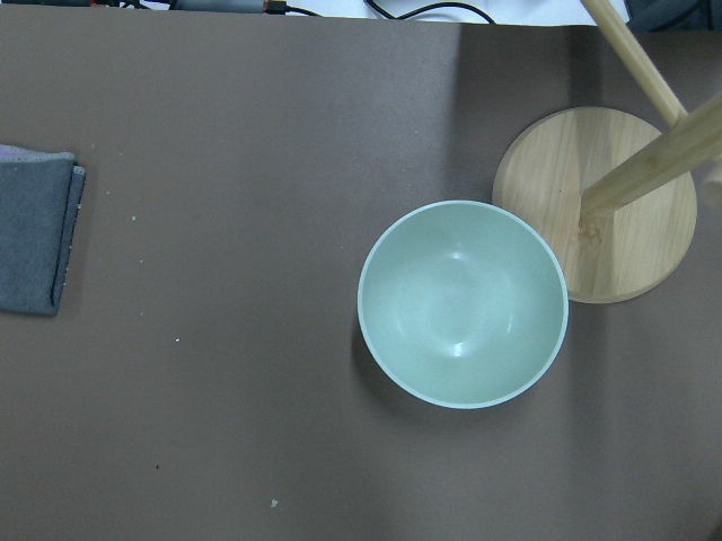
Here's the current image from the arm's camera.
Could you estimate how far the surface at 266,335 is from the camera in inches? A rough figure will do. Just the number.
15
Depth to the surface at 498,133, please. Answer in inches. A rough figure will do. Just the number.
16
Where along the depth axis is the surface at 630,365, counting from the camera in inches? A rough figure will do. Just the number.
15
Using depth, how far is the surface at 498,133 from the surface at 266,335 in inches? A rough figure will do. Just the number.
9
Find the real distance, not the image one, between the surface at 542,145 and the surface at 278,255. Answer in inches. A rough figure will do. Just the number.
9
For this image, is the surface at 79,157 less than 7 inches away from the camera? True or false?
False.
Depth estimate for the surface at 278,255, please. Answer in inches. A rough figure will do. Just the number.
16
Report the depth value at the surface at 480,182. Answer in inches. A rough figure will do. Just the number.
16
